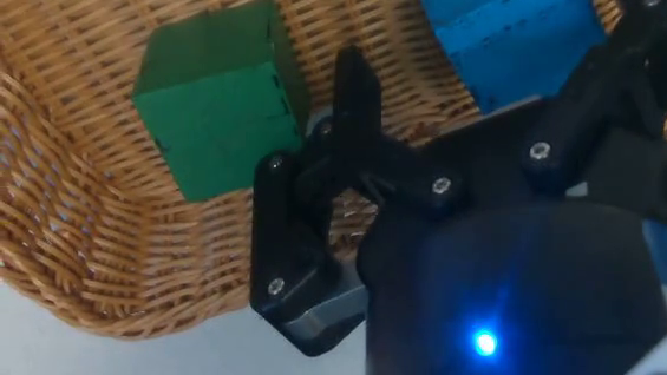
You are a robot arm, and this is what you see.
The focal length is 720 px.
I'm curious how wide the green block at pixel [220, 98] is.
[A] 3 cm [B] 13 cm [C] 28 cm [D] 6 cm
Answer: D
Camera-wise, the blue block at pixel [508, 15] or the woven wicker basket, which is closer?
[A] the blue block [B] the woven wicker basket
Answer: A
